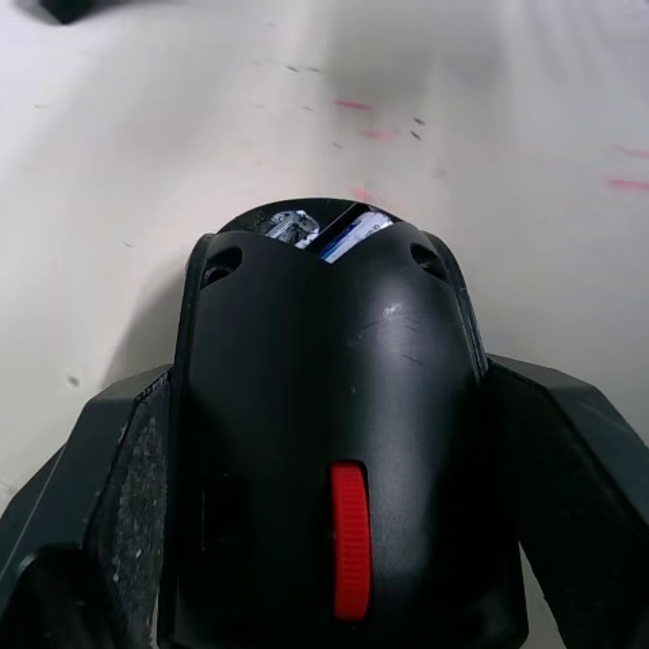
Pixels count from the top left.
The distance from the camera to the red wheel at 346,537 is 69 millimetres.
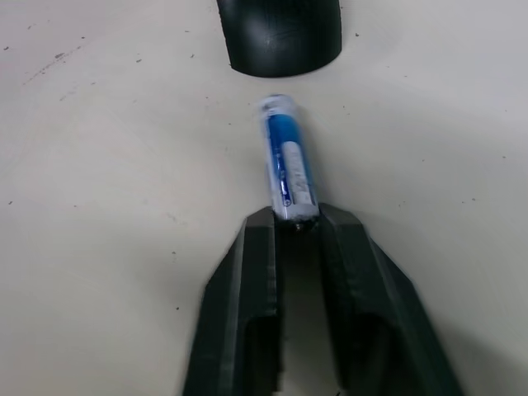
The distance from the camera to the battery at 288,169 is 97 millimetres.
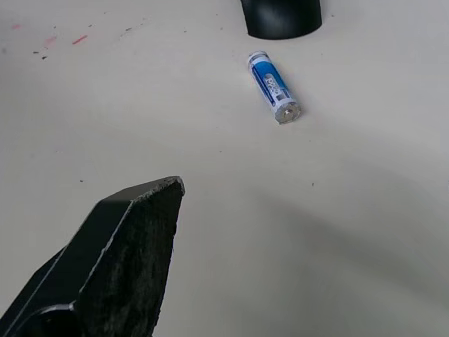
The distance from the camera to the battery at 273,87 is 206 millimetres.
